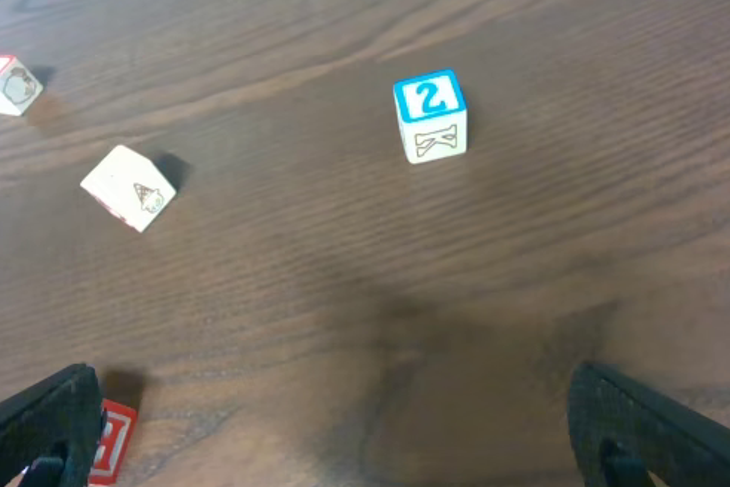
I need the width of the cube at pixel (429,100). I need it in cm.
3.0
